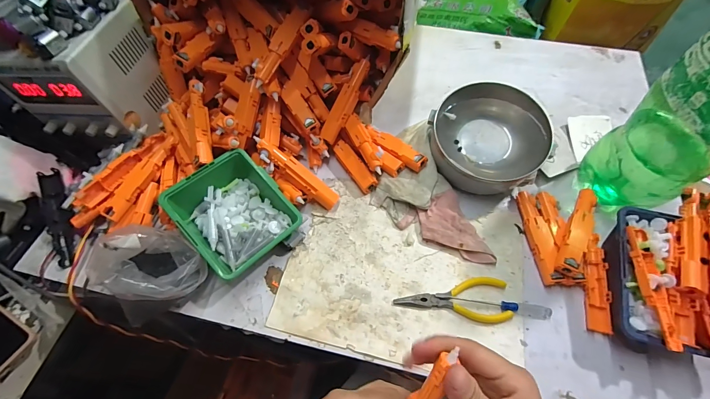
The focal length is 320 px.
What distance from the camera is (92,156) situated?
1.341 ft

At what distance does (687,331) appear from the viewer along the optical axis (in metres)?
0.314

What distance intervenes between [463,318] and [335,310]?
0.144 m

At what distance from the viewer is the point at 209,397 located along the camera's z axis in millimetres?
834

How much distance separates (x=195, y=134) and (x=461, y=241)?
0.345 metres

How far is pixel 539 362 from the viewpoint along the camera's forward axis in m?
0.341

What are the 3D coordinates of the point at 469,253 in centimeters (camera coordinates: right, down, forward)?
(13.9, 6.5, 39.3)

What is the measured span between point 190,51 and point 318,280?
32.3 cm

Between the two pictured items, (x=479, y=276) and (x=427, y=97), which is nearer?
(x=479, y=276)

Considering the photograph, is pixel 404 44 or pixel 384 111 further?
pixel 384 111

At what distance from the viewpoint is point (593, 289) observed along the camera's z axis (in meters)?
0.377

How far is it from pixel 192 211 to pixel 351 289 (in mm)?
214

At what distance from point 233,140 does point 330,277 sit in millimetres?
200

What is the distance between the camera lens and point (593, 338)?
35.4 cm

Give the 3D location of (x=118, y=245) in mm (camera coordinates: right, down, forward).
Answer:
(-234, 45, 320)

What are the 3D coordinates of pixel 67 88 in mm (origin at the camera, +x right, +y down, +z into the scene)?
(-322, -124, 362)

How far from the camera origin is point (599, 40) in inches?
36.73

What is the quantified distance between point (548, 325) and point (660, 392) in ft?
0.376

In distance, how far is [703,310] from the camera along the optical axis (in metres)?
0.311

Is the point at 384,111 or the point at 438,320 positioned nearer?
the point at 438,320

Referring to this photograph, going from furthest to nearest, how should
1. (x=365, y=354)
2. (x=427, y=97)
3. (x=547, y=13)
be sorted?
(x=547, y=13) > (x=427, y=97) > (x=365, y=354)

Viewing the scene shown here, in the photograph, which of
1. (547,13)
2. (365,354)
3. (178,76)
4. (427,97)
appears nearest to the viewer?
(365,354)

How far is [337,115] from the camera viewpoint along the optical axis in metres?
0.437
